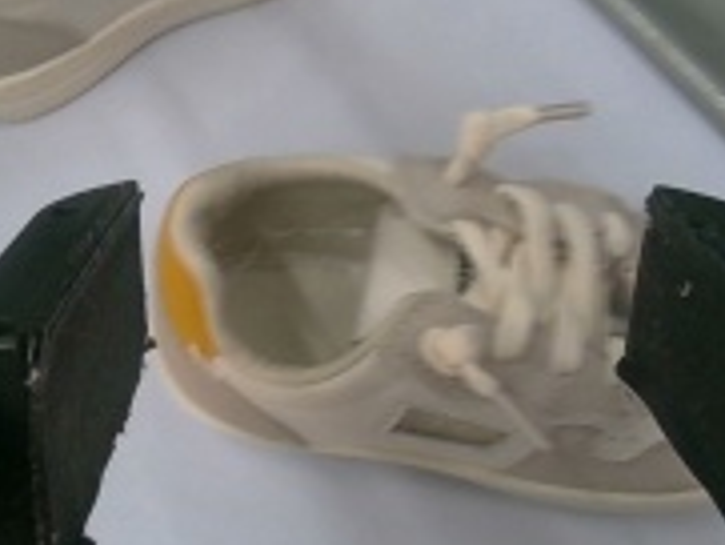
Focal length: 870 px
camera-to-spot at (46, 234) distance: 0.086 m
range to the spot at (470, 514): 0.222 m
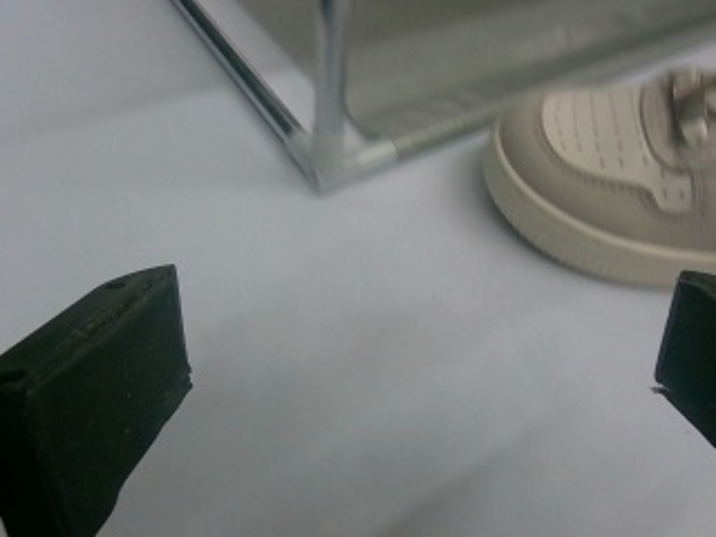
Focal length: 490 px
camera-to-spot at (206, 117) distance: 0.211 m
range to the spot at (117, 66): 0.228 m
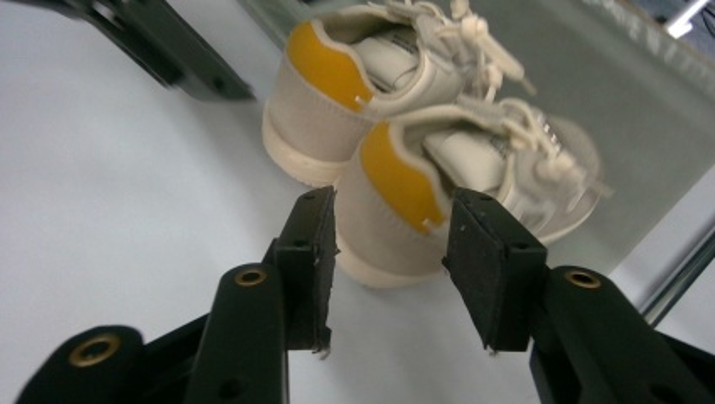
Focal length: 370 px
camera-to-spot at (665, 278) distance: 0.202 m
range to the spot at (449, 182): 0.154 m
